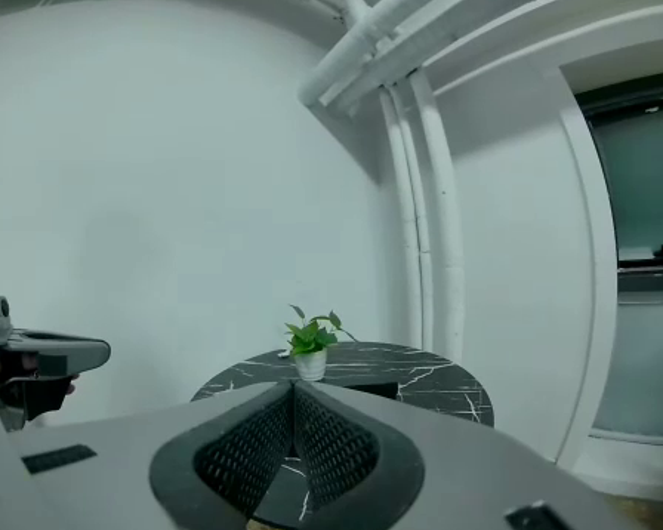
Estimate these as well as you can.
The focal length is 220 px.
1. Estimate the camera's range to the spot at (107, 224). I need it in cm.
52.4
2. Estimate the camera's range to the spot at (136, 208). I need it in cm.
59.3
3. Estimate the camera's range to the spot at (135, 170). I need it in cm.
58.8
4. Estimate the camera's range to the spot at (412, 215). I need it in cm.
103.1
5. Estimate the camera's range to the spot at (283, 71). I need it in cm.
102.6
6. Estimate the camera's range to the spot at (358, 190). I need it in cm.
129.4
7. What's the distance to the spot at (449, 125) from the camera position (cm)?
100.3
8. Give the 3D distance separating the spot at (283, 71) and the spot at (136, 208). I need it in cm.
106.9
